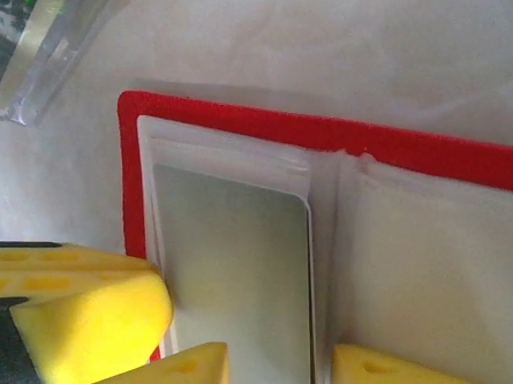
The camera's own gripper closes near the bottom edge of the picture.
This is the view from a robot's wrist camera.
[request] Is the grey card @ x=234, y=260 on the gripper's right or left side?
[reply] Left
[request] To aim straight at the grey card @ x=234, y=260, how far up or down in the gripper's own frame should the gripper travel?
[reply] Up 1.1 cm
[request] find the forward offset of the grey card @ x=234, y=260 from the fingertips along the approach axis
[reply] 2.2 cm
